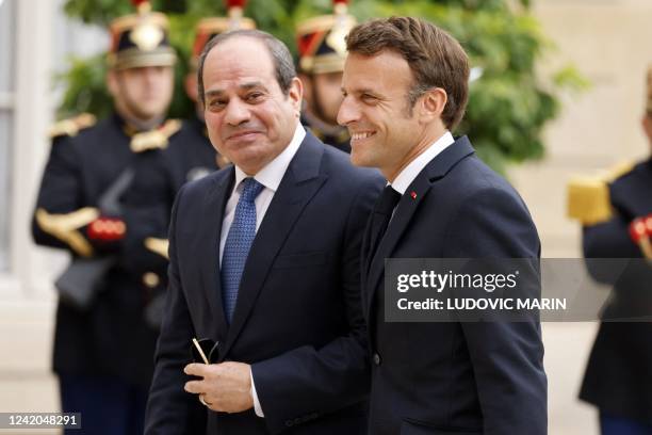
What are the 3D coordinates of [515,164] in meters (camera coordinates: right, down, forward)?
(1.00, -0.28, 13.80)

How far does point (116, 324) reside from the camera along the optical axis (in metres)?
11.4

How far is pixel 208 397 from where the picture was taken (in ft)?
21.3

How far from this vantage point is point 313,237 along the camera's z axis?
6637 mm

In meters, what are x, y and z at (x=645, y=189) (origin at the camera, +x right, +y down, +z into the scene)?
(1.20, -0.11, 9.79)

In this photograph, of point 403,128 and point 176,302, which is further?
point 176,302

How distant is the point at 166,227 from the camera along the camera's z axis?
11.2 metres

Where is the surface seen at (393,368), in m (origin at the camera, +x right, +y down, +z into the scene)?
(0.16, 0.35, 5.98)

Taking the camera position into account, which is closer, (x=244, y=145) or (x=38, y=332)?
(x=244, y=145)

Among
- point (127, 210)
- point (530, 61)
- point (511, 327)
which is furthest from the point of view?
point (530, 61)

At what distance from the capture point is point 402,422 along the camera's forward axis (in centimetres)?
589

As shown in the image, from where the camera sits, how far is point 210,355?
660 cm

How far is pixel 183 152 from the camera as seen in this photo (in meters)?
11.6

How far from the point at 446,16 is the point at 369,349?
22.8 ft

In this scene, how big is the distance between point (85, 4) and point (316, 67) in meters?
2.68

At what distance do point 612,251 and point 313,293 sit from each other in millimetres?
3313

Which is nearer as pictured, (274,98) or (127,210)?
(274,98)

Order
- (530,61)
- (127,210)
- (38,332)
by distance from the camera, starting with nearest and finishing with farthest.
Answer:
1. (127,210)
2. (530,61)
3. (38,332)

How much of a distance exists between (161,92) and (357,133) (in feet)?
18.6

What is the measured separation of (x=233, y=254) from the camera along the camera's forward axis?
6809 millimetres

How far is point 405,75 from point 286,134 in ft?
3.08

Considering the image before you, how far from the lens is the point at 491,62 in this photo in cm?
1322

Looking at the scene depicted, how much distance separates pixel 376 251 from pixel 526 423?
28.7 inches
